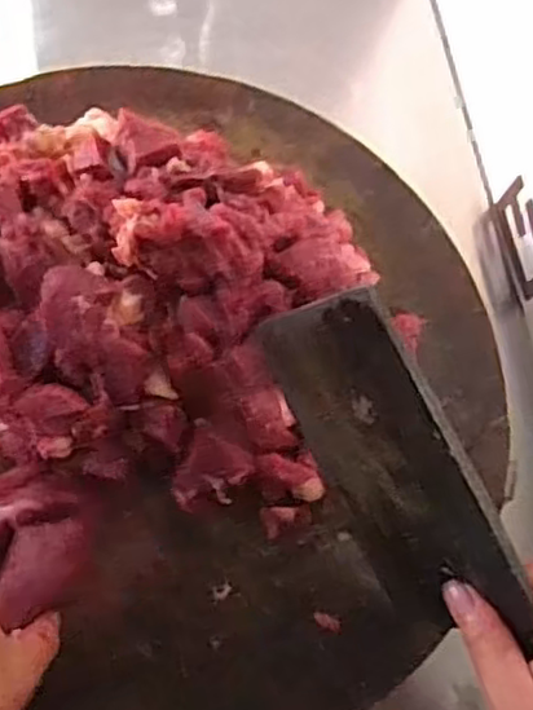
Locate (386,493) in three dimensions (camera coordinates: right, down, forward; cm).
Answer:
(5.8, 7.1, 42.6)

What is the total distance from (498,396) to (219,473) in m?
0.18

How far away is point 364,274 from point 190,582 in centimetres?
21.6

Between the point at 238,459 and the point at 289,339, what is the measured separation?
0.271ft

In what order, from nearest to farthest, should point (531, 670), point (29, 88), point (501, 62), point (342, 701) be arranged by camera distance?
point (531, 670) → point (342, 701) → point (29, 88) → point (501, 62)

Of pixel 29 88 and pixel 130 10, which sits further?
pixel 130 10

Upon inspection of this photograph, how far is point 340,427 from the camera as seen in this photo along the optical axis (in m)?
0.43

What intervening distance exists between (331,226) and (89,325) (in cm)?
17.7

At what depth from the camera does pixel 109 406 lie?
42.8 cm

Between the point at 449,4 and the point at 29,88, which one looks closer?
the point at 29,88

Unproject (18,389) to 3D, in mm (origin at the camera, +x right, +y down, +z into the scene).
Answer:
(-135, 19, 428)

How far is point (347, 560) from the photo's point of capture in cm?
47.3

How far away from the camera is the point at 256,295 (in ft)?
1.46

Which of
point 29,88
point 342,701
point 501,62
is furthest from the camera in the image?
point 501,62

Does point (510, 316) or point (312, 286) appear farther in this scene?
point (510, 316)

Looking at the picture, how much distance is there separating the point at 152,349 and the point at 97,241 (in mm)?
68

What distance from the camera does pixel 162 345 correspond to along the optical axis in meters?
0.45

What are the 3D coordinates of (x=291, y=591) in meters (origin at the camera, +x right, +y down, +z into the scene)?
(0.013, 0.134, 0.462)

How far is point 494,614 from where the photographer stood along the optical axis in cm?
39.9

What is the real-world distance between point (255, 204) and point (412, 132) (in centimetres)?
36.5

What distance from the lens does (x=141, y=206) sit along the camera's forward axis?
1.446ft

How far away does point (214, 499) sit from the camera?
46.3cm

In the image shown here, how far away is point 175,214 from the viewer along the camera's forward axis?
17.13 inches
